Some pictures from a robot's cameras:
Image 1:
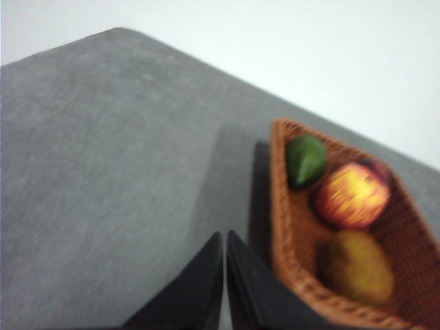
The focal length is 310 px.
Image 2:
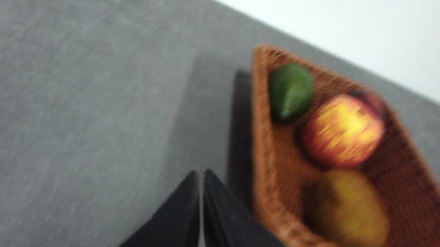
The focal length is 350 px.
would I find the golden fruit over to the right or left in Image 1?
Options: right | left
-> right
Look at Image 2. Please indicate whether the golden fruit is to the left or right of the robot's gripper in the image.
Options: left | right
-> right
